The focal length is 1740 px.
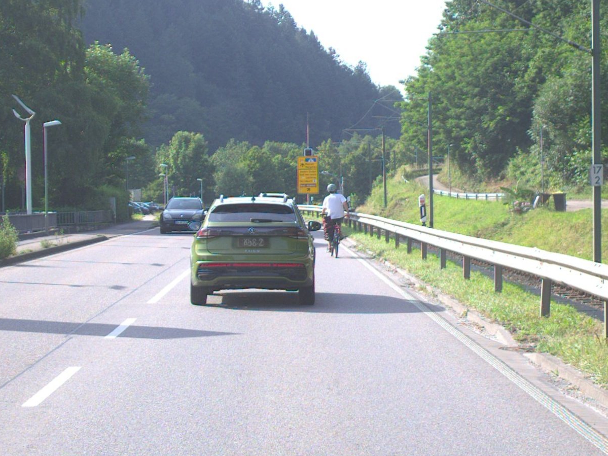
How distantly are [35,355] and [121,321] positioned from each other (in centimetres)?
433

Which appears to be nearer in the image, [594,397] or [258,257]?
[594,397]

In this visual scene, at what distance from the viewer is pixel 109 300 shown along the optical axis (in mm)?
24669

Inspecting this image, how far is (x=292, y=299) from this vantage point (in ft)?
81.9

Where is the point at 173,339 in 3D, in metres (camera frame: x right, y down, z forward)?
(-1.37, 1.15, 18.14)

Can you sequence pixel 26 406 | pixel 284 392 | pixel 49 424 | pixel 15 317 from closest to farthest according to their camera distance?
pixel 49 424, pixel 26 406, pixel 284 392, pixel 15 317

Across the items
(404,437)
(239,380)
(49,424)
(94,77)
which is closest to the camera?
(404,437)

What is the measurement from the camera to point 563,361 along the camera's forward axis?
15111mm

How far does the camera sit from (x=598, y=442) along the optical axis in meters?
10.6

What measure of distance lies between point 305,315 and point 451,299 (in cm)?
406

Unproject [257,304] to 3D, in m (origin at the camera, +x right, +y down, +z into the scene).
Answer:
(-0.64, 1.04, 23.80)

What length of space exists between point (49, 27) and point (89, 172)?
22.7 ft

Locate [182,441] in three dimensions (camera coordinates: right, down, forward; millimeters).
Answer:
(-754, 1321, 10824)

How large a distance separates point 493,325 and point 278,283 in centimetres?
369

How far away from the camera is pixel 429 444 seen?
35.1 feet

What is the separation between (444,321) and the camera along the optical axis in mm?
20781

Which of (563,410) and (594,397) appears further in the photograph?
(594,397)

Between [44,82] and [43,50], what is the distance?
5.37 ft

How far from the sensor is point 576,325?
18.3 meters

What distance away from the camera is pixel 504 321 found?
19738 millimetres

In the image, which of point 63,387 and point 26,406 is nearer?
point 26,406

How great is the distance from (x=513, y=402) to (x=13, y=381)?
4146 mm

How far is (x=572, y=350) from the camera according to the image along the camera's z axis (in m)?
15.5
